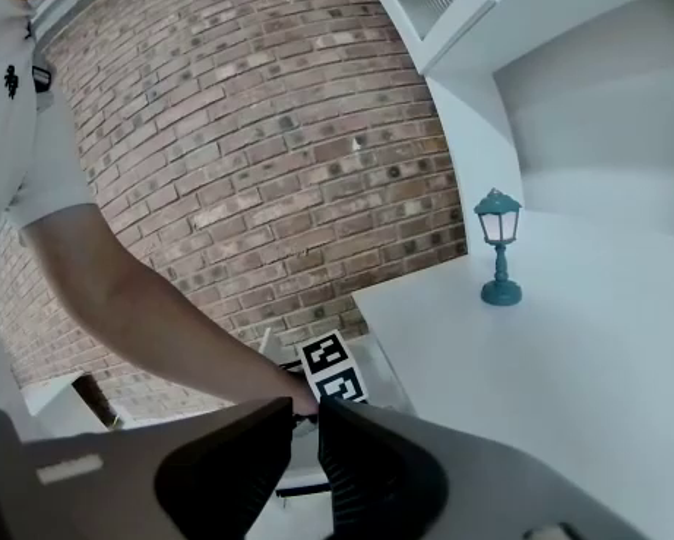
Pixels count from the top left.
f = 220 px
Depth order question: does the surface at x=506, y=369 come after the surface at x=145, y=245 going away from the camera? Answer: nope
Which one's further back, the surface at x=127, y=343 or the surface at x=284, y=125? Reply in plain English. Answer: Seen from the camera, of the surface at x=127, y=343 and the surface at x=284, y=125 the further one is the surface at x=284, y=125.
Is the surface at x=320, y=363 nearer to the camera than the surface at x=198, y=376, or the other way round? Reply in plain English. Answer: Out of the surface at x=198, y=376 and the surface at x=320, y=363, closest to the camera is the surface at x=198, y=376.
